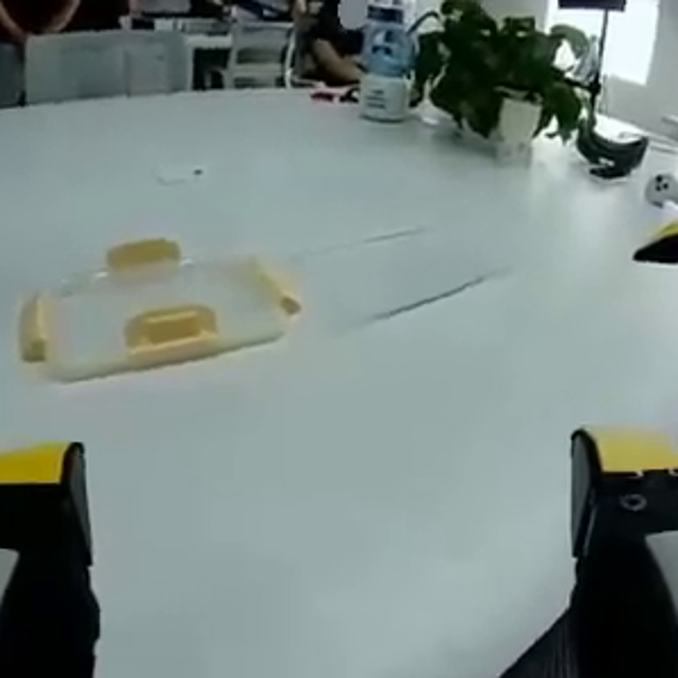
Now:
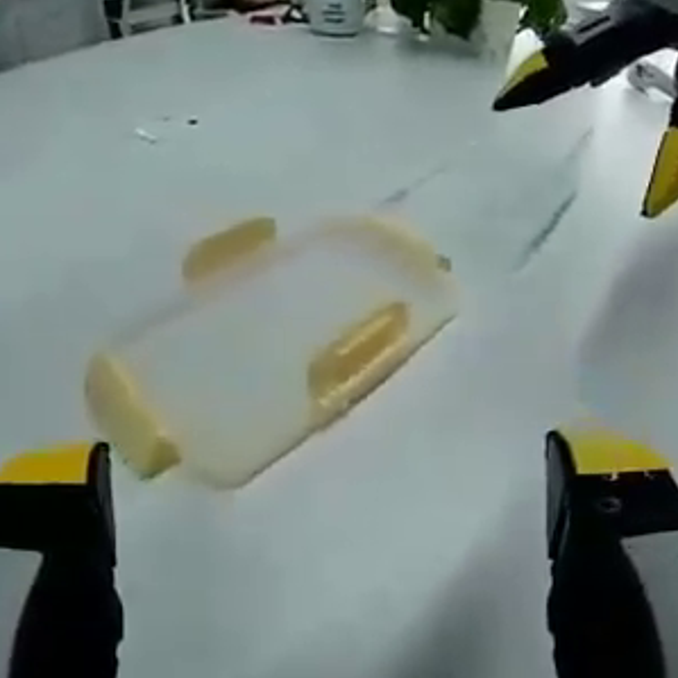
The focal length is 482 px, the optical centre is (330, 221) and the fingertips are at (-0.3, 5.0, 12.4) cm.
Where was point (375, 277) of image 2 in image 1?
[236, 301]
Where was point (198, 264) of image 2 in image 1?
[117, 260]
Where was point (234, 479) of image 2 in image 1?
[67, 377]
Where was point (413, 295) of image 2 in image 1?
[244, 314]
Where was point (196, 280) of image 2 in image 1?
[114, 270]
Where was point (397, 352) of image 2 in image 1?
[202, 342]
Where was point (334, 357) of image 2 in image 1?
[142, 323]
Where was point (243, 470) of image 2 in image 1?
[73, 373]
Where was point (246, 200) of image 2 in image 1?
[189, 233]
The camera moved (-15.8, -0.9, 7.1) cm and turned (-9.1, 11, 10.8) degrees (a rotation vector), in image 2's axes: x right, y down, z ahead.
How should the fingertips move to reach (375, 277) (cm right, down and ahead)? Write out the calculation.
Same point in image 1: (236, 301)
Lens distortion: small
With the camera's turn undone = (236, 301) rotated by (9.1, -11, -10.8) degrees = (148, 252)
Disparity in x = 148 - 375 = -227 px
Pixels from centre = 148 - 330 = -182 px
Depth = (focal length × move right - pixels from centre × move ahead) / disparity = (482 × (-15.8) - (-182) × 7.1) / (-227) = (-7615.6 - (-1292.2)) / (-227) = -6323.4 / (-227) = 27.9 cm
Right of the camera = (x - centre x) × depth / focal length = (375 - 330) × 27.9 / 482 = 2.6 cm
Down from the camera = (y - centre y) × depth / focal length = (277 - 221) × 27.9 / 482 = 3.2 cm
From the fingertips = (right, down, depth) - fingertips = (2.6, 3.2, 27.9) - (-0.3, 5.0, 12.4) = (2.9, -1.8, 15.5) cm
Between the fingers? no
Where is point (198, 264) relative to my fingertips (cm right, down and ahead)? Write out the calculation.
Same point in image 1: (117, 260)
Lens distortion: too large to triangulate
Depth ≈ 24.4 cm
Right of the camera ≈ -6.9 cm
Down from the camera ≈ 2.2 cm
From the fingertips = (right, down, depth) - fingertips = (-6.9, 2.2, 24.4) - (-0.3, 5.0, 12.4) = (-6.6, -2.8, 12.0) cm
Between the fingers? no
